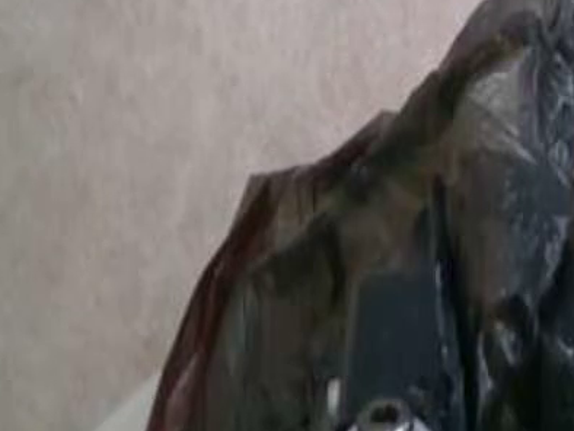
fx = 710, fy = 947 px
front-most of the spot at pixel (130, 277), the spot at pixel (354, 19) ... the spot at pixel (130, 277)
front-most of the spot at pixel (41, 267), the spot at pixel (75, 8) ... the spot at pixel (41, 267)
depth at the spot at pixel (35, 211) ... 60 cm
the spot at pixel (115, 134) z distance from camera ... 65 cm
